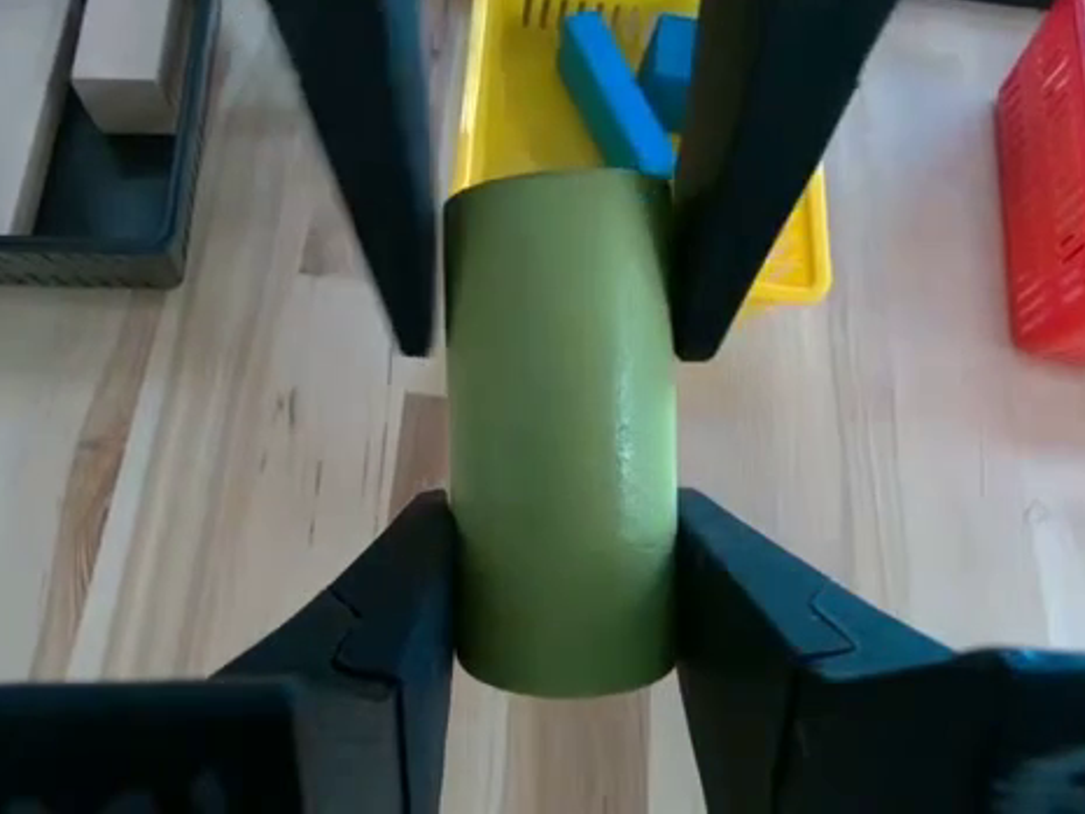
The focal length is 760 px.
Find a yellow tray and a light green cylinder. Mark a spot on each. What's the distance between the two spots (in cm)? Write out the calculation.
Yellow tray: at (526, 136), depth ~ 30.0 cm
Light green cylinder: at (556, 304), depth ~ 8.7 cm
Offset in the image plane ~ 9.2 cm
Depth offset = 30.0 - 8.7 = 21.3 cm
Total distance = sqrt(offset in the image plane**2 + depth offset**2) = sqrt(9.2**2 + 21.3**2) = 23.2 cm
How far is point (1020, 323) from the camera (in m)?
0.28
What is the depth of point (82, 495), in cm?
24.2
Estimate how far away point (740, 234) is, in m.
0.09
